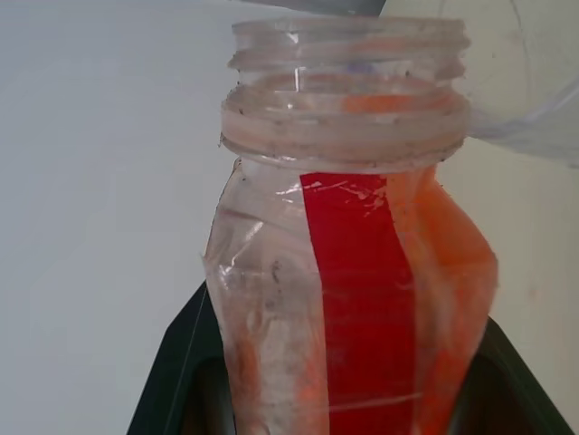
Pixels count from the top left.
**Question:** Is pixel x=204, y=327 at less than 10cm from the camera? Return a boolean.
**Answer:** True

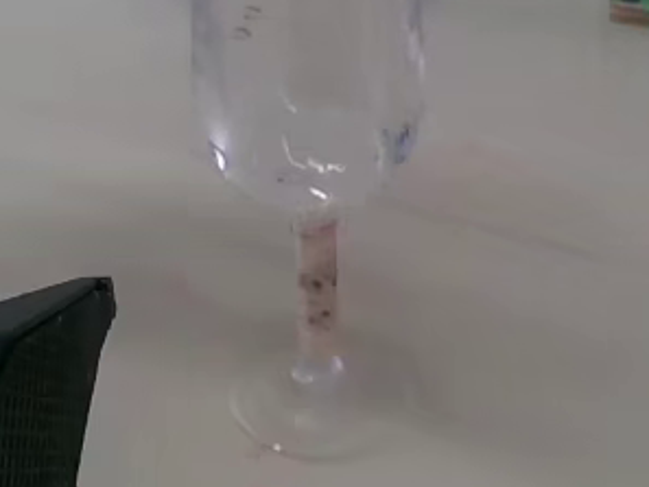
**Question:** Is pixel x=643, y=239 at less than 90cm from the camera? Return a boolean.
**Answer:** True

